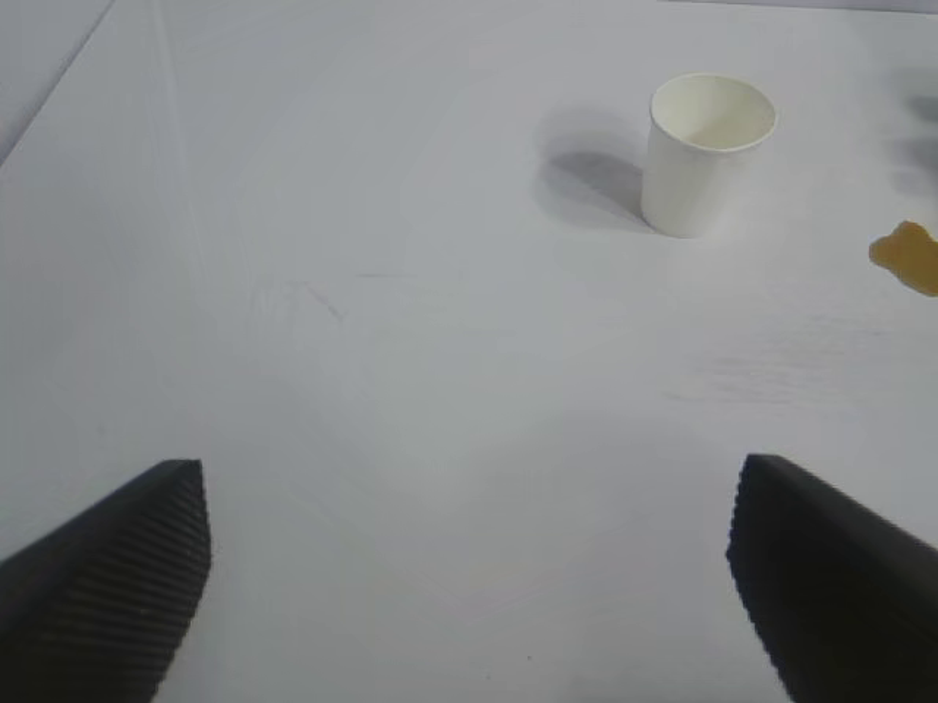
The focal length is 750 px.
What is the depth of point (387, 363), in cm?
44.0
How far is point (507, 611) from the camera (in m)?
0.356
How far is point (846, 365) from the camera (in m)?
0.442
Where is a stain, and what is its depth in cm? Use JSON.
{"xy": [906, 252], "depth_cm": 49.8}
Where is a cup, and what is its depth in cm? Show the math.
Pixel: (711, 120)
Edges: (652, 126), (741, 180)
Span in the image = sqrt((741 - 652)^2 + (180 - 126)^2) = 104 px
Real span ≈ 6.4 cm
Distance from the camera = focal length * real span / span in the image = 750 * 6.4 / 104 = 46.2 cm
